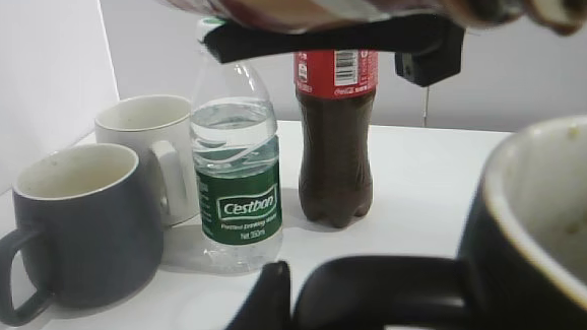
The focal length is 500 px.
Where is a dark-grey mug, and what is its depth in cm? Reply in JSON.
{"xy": [78, 224], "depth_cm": 30.4}
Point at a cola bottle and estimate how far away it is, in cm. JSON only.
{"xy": [333, 133], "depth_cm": 37.9}
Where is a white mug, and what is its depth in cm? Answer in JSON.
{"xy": [153, 156], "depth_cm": 38.2}
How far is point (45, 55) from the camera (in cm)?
53.4
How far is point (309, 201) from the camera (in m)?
0.407
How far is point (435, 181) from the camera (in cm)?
47.3
